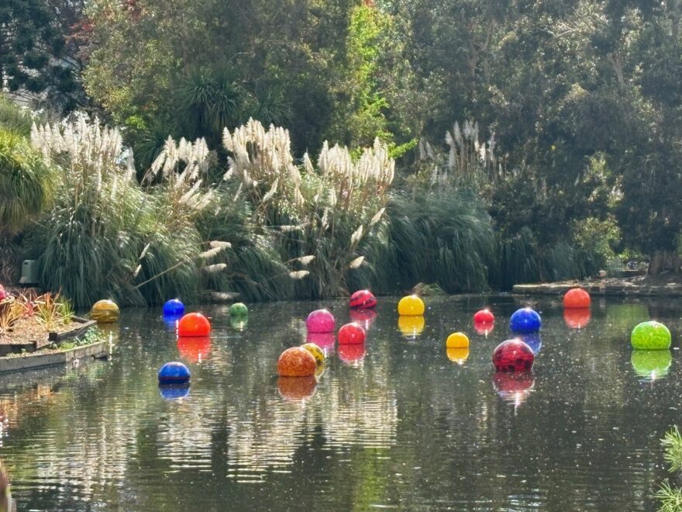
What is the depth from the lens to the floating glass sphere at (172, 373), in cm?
1429.7
